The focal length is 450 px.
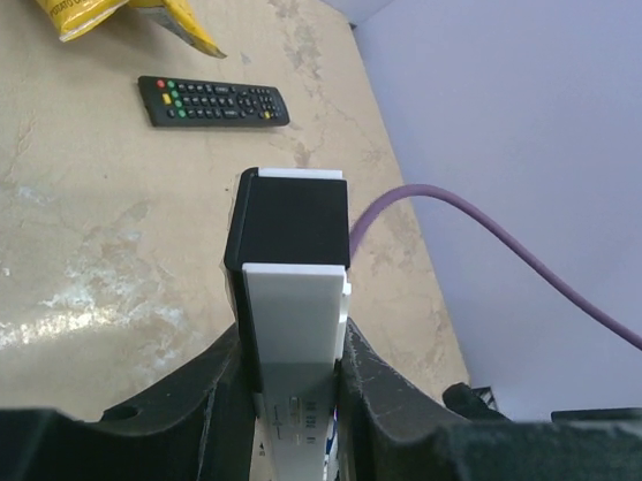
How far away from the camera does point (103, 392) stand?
301 millimetres

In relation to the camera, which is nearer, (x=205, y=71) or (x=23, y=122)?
(x=23, y=122)

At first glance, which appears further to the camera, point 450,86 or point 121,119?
point 450,86

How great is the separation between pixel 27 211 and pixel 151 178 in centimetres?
10.7

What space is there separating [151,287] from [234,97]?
230 millimetres

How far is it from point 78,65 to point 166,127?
8.5 cm

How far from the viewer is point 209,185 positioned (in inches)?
17.26

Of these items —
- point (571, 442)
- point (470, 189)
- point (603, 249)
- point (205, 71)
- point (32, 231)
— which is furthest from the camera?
point (470, 189)

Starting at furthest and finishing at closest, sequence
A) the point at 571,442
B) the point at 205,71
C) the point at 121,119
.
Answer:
the point at 205,71 > the point at 121,119 > the point at 571,442

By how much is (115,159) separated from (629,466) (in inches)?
15.58

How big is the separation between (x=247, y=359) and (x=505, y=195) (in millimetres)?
734

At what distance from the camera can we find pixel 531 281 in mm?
740

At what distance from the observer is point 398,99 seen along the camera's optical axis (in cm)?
85.5

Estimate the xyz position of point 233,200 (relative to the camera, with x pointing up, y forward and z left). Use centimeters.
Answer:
(4.0, 45.7, 8.9)

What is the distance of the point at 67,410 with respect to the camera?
0.281 metres

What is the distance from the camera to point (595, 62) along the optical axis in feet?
2.195

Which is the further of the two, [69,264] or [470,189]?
[470,189]

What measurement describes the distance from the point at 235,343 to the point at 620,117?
0.741 meters

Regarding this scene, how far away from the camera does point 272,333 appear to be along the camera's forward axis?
9.7cm

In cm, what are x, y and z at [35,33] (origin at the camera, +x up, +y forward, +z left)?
(16.0, 34.8, 22.2)

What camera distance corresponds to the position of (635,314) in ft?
2.162

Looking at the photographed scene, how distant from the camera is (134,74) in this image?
16.16 inches

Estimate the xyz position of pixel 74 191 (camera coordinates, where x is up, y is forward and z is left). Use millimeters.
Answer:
(36, 332, 183)
